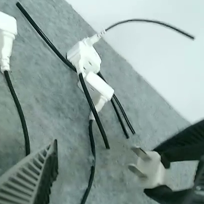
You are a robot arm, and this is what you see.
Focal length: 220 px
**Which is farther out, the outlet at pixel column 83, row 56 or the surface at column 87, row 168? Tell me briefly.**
The outlet at pixel column 83, row 56, I'd say.

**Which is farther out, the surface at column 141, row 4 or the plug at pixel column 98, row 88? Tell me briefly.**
The surface at column 141, row 4, I'd say.

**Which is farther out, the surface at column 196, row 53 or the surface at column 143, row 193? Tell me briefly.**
The surface at column 196, row 53, I'd say.

